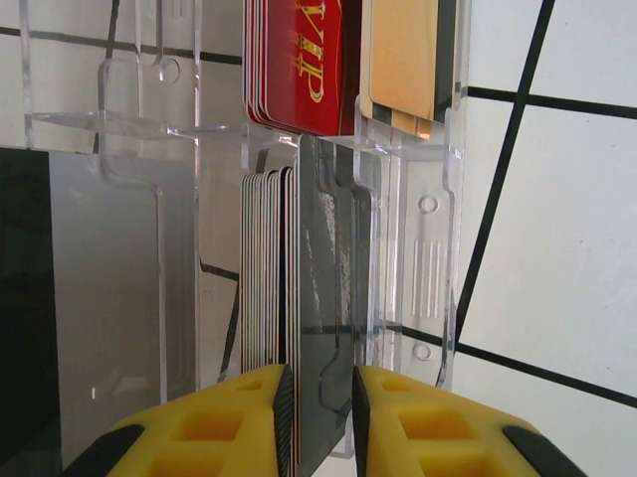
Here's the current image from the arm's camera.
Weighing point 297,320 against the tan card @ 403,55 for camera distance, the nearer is point 297,320.
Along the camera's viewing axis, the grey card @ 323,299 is 10.3 cm out.
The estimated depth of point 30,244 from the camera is 8.7 cm.
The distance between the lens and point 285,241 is 9.7 cm.
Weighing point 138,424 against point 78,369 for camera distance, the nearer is point 138,424.
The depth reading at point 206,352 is 19.9 cm.
